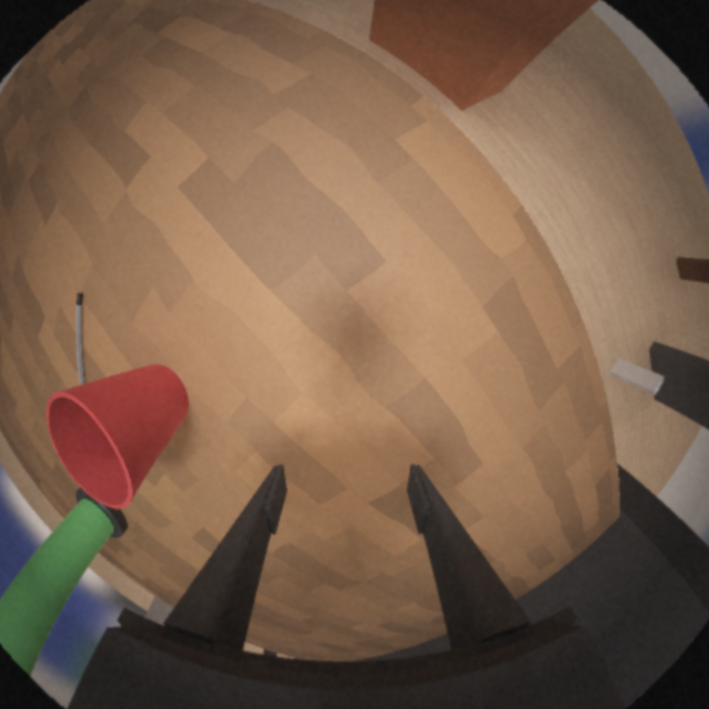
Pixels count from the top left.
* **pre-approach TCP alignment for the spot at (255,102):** Left: 7.0 centimetres; up: 24.2 centimetres.
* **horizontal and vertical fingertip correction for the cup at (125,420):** Left: 12.3 centimetres; up: 2.3 centimetres.
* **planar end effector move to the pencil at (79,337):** Left: 25.6 centimetres; up: 6.1 centimetres.
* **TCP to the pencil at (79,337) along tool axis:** 7.4 centimetres.
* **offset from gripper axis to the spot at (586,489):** Right: 32.9 centimetres; down: 14.8 centimetres.
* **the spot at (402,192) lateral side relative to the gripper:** Right.
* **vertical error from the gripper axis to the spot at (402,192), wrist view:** Up: 15.4 centimetres.
